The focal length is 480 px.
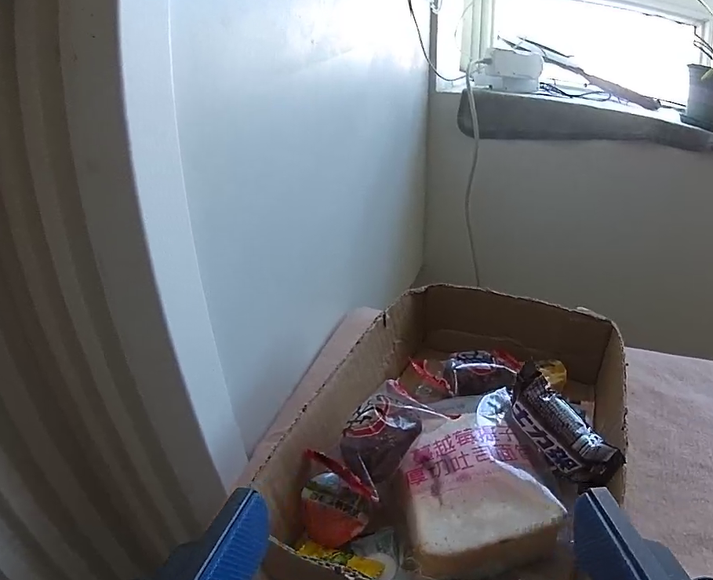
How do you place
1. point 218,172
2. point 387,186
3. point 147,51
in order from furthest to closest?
point 387,186 → point 218,172 → point 147,51

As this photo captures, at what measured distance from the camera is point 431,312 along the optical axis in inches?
15.55

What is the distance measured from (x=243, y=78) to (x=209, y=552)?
0.833 feet

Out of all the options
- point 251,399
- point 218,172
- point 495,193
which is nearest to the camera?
point 218,172

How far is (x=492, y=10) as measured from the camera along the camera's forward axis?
1.249m

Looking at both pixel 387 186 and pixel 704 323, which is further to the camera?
pixel 704 323

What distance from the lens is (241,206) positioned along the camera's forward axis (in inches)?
11.17

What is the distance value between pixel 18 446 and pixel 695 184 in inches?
35.84

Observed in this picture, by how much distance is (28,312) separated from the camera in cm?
25.6

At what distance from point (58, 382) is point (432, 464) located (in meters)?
0.253

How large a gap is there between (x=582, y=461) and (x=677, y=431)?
0.147 meters

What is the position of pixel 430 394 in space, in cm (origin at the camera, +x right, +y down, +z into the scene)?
(5.2, 7.4, 33.3)

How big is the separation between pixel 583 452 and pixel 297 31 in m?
0.326

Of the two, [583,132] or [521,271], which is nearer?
[583,132]

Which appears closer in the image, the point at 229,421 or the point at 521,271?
the point at 229,421

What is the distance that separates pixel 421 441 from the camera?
0.252 metres

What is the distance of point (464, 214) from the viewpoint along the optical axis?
79.8cm

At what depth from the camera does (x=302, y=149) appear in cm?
35.6

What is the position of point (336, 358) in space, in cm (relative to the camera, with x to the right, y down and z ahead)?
(-1.7, 5.9, 42.0)

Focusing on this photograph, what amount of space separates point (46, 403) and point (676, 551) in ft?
1.374

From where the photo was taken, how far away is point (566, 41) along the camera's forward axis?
122.4 cm

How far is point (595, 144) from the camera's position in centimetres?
68.1

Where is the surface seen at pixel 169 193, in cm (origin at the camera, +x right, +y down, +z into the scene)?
(-8.7, -4.6, 20.9)
